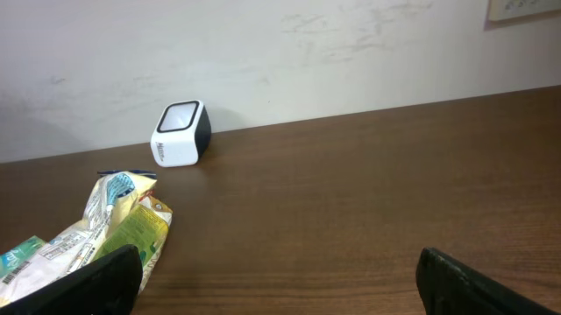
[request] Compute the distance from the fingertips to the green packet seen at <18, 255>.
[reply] My estimate: 39.3 cm.
